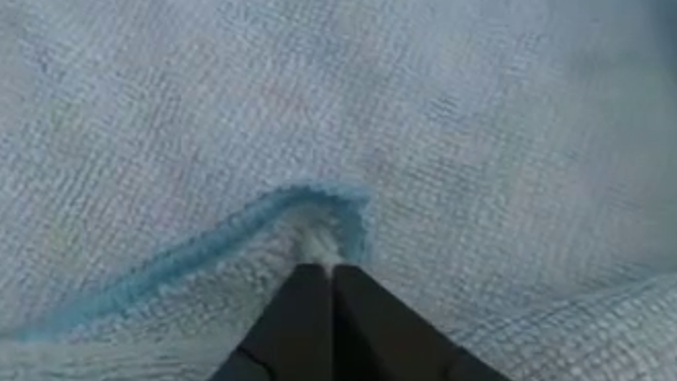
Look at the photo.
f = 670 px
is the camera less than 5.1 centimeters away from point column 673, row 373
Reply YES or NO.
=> NO.
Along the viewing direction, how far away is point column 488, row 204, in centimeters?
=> Its depth is about 12.9 centimeters.
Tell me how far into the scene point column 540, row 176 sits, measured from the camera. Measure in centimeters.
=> Somewhere near 13.3 centimeters.
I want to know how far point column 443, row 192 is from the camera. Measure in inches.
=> It's roughly 5.1 inches from the lens.
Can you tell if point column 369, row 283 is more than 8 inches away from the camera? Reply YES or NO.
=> NO.
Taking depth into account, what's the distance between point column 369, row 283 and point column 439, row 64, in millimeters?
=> Looks like 57 millimeters.
